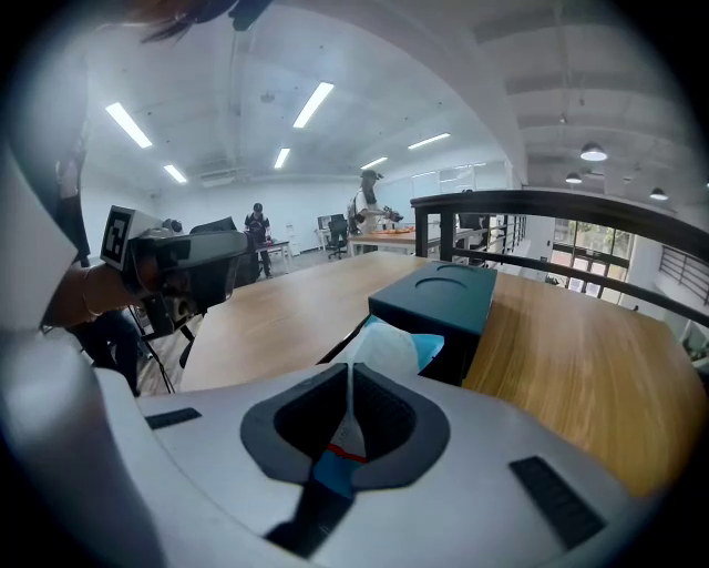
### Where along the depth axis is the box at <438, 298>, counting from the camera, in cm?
It's roughly 22.0 cm from the lens.

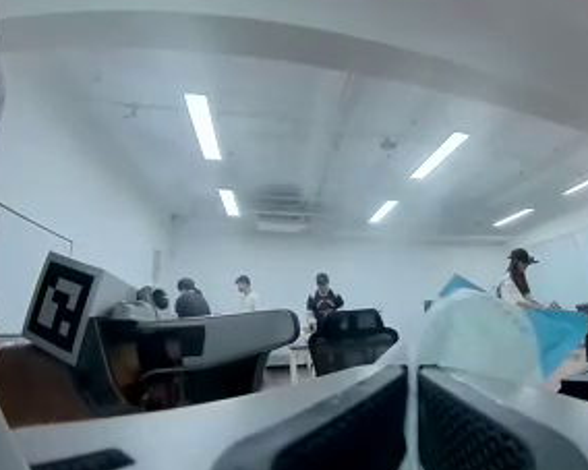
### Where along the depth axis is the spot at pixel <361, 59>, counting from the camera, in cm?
It's roughly 128.7 cm from the lens.

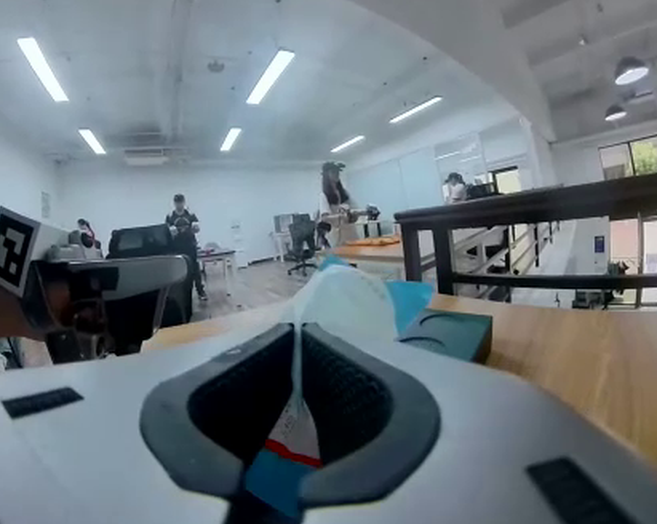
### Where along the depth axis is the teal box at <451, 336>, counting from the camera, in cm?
It's roughly 37.9 cm from the lens.

